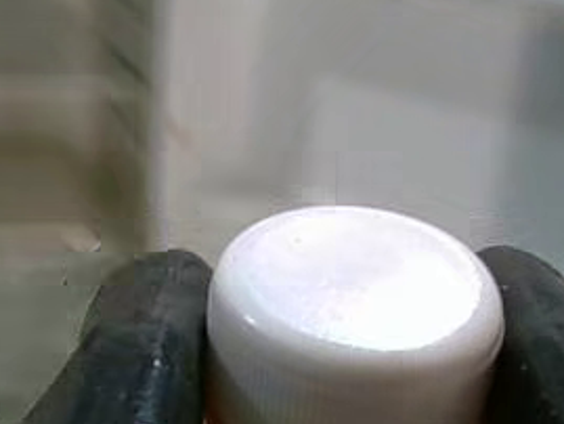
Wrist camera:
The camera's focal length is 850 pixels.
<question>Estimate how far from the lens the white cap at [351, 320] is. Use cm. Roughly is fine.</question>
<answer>8 cm</answer>
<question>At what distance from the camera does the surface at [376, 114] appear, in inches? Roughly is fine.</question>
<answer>24 in</answer>
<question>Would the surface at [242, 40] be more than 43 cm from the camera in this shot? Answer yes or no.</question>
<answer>Yes</answer>
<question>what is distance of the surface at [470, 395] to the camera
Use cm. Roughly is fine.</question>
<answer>8 cm</answer>
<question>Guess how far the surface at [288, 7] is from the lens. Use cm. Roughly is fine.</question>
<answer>63 cm</answer>
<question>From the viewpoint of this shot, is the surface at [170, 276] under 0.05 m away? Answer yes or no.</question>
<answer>No</answer>
